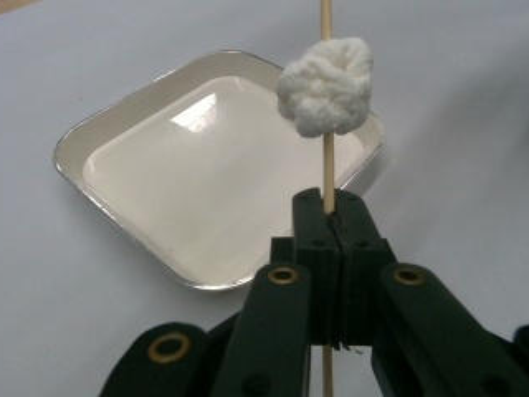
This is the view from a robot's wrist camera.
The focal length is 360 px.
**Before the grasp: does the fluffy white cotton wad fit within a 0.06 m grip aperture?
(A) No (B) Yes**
(B)

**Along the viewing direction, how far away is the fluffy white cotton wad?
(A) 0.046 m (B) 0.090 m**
(B)

